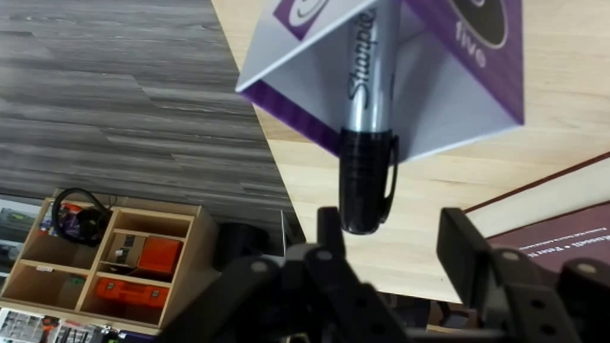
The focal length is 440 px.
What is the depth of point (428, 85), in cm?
19.8
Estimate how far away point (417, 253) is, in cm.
58.0
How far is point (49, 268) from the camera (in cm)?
399.4
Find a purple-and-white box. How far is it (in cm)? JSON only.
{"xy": [458, 85], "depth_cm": 18.2}
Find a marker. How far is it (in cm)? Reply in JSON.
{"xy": [369, 140], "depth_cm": 18.4}
